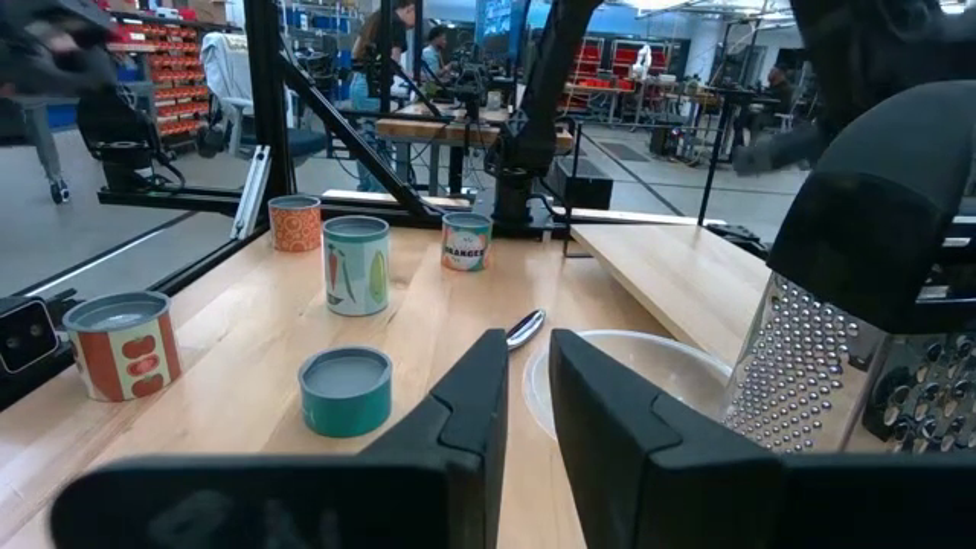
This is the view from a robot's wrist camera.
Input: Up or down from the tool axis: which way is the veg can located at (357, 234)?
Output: Down.
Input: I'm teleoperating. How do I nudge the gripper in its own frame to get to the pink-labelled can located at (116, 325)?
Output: 264 mm left, 96 mm down, 205 mm forward.
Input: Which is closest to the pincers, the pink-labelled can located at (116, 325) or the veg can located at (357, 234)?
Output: The pink-labelled can.
